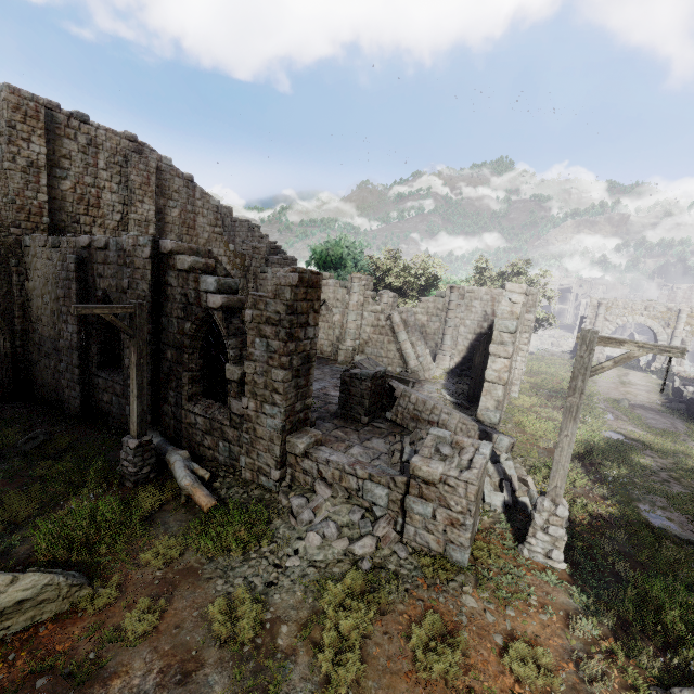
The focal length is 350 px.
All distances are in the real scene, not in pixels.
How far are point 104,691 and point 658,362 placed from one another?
4048cm

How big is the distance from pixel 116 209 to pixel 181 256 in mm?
12269

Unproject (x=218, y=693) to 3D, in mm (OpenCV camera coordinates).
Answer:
(-1630, 4395, 4402)

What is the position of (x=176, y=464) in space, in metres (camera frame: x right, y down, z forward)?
(-4.56, 3.14, 9.27)

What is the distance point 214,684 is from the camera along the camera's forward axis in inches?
179

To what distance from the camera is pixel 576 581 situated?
22.1 ft

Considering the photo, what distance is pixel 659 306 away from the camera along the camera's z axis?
30.3m

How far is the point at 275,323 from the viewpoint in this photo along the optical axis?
845 centimetres

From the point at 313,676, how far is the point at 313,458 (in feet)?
14.2

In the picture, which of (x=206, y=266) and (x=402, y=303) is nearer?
(x=206, y=266)

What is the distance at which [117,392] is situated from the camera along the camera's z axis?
12.8 meters

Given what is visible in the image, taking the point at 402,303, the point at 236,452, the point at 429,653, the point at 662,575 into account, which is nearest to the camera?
the point at 429,653

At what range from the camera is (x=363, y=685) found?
465 cm

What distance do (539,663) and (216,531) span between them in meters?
5.80

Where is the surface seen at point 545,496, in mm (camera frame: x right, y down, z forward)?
(4119, 3087, 7184)

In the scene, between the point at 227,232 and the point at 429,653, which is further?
the point at 227,232

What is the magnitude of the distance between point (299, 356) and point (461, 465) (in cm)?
454

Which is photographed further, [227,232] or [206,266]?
[227,232]

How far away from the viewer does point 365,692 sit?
4.58 metres

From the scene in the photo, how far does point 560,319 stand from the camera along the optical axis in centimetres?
7075

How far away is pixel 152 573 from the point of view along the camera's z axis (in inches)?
249

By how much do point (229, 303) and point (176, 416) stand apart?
172 inches

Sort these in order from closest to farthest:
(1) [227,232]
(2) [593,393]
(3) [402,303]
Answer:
(2) [593,393] < (3) [402,303] < (1) [227,232]
